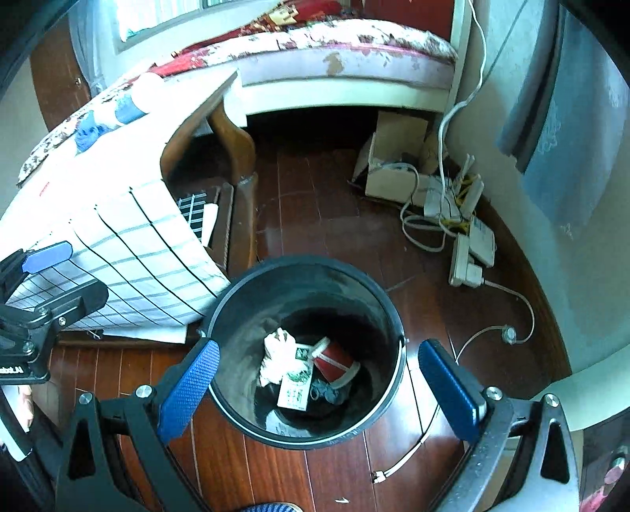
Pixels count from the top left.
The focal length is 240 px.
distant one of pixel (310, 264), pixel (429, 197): pixel (429, 197)
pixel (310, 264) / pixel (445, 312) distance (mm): 396
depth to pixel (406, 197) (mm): 692
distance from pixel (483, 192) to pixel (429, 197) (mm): 224
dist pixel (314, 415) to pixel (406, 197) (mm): 647
